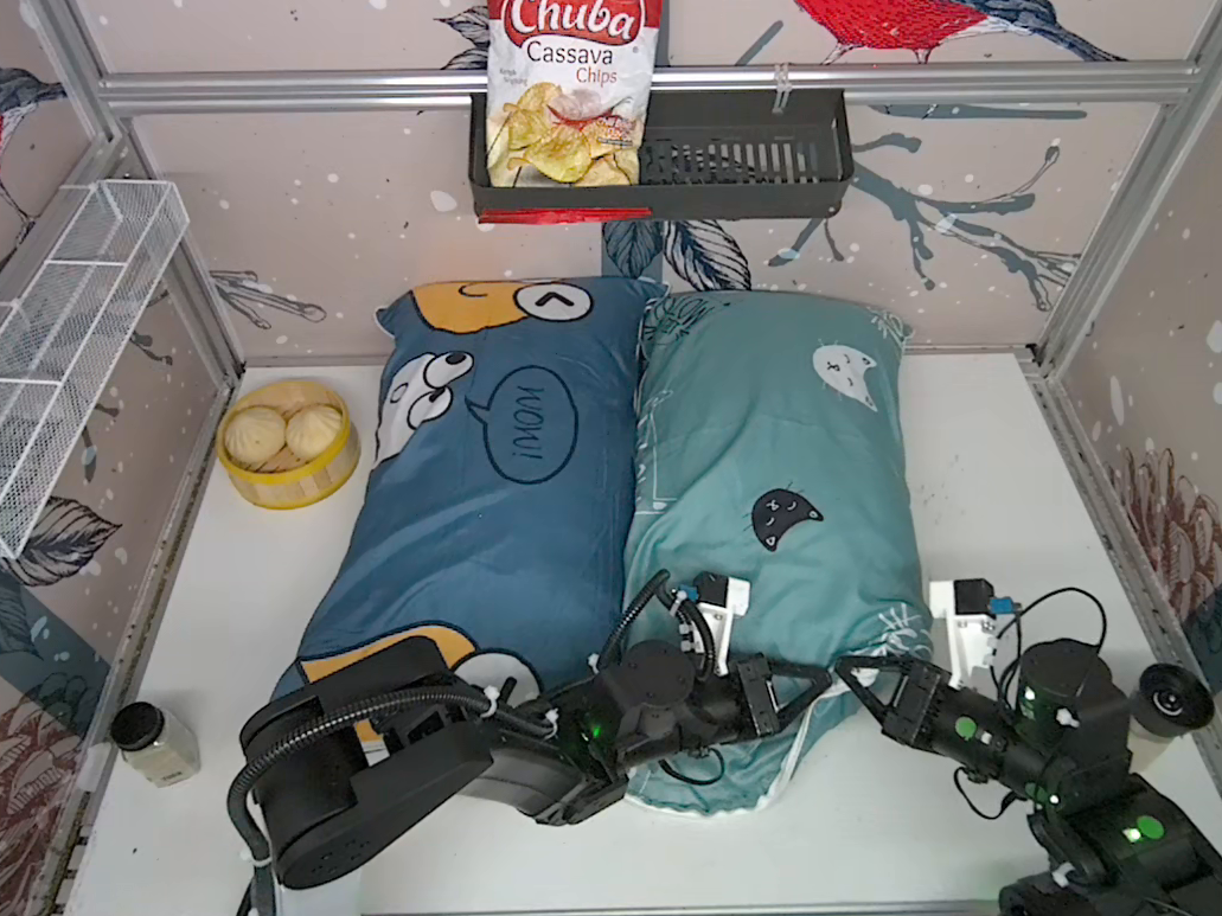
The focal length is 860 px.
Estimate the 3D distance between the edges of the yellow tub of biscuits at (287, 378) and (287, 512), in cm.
18.5
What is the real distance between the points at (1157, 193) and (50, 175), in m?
1.259
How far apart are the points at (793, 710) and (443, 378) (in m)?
0.535
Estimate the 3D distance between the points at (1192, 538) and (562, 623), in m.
0.730
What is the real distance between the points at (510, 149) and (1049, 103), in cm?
62.1
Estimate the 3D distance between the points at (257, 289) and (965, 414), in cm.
98.8
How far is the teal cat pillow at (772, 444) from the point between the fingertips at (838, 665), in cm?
24.1
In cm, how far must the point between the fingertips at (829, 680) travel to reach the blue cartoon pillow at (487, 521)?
36.7
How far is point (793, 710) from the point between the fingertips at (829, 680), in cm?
5.3
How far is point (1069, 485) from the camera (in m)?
1.102
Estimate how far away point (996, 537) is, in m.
1.052
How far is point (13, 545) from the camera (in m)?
0.667
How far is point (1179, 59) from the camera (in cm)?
94.3
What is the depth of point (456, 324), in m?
1.056
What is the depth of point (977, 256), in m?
1.161
